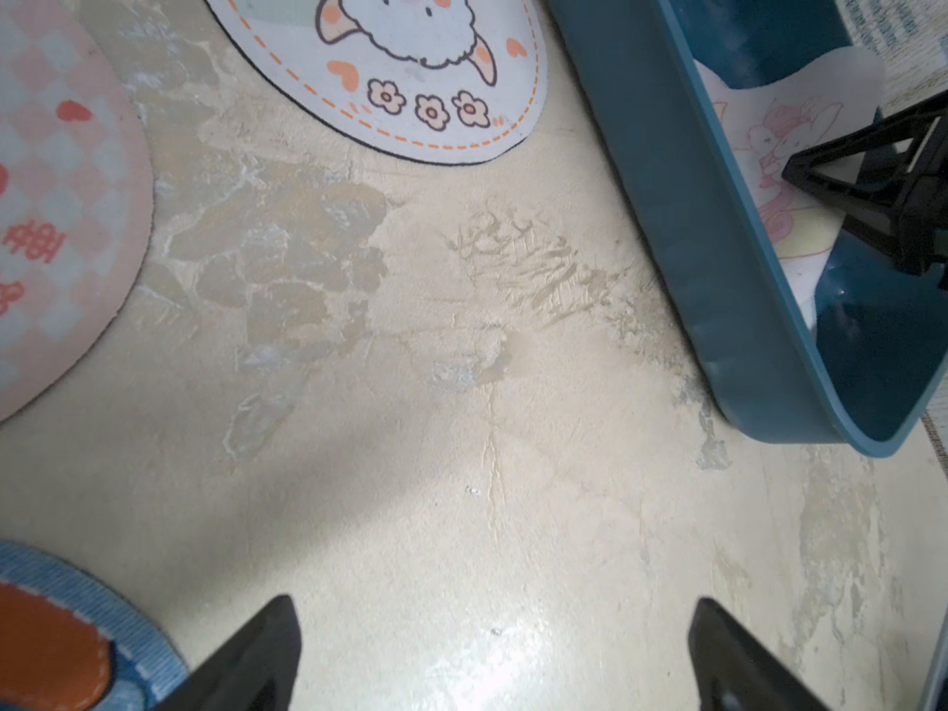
jaws-to-pink bunny coaster at [777, 119] translation ... right 19.1cm / up 10.2cm / forward 28.4cm
fingertip plane to the pale pink coaster at [29, 170] ... 7.8cm
shift to point the gripper at the pale pink coaster at [29, 170] ... left 14.2cm / up 8.1cm
